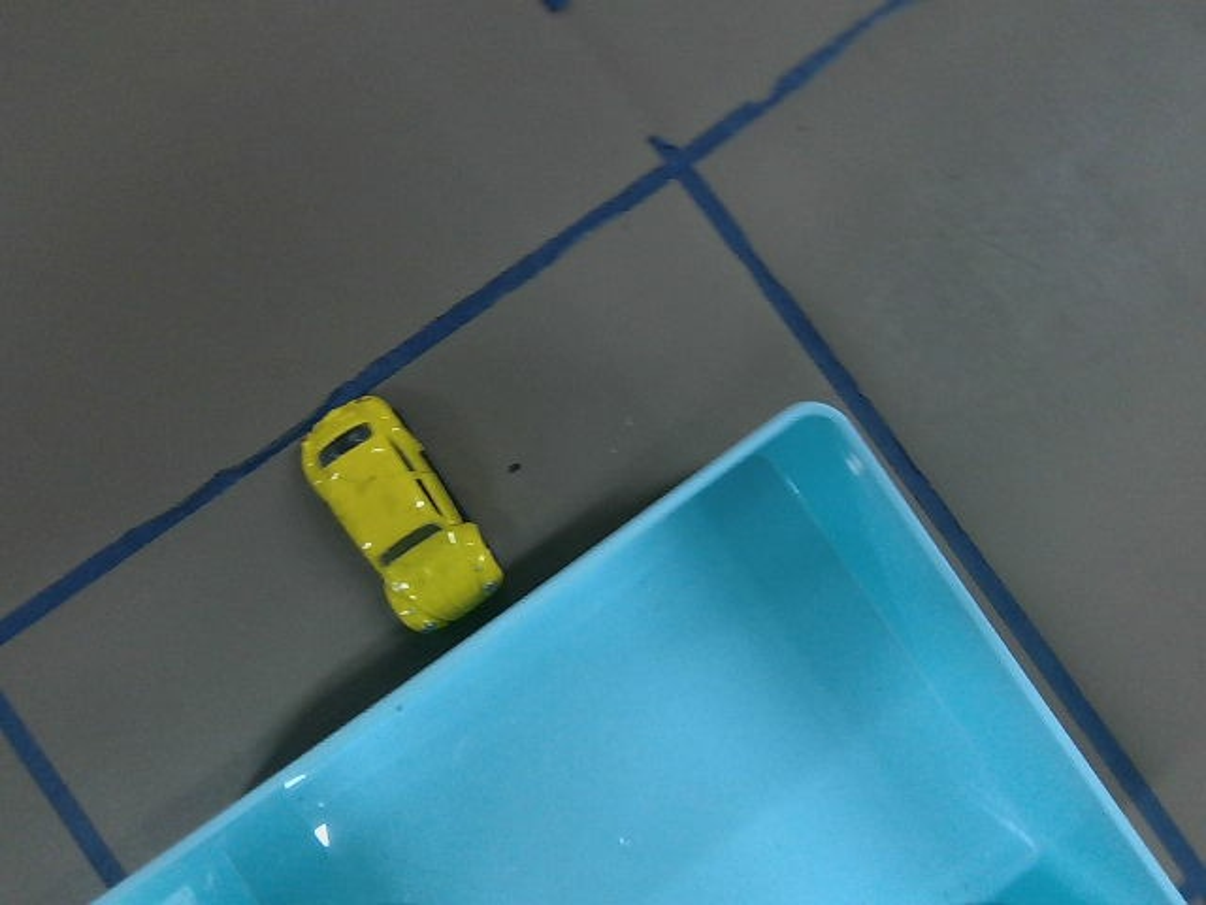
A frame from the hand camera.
width check, the car vs 6.1 cm: is it wider
A) No
B) Yes
-> A
What size is the car along its longest edge?
A) 7 cm
B) 10 cm
-> B
Quick one: depth of the car?
A) 36 cm
B) 23 cm
C) 57 cm
D) 90 cm
-> A
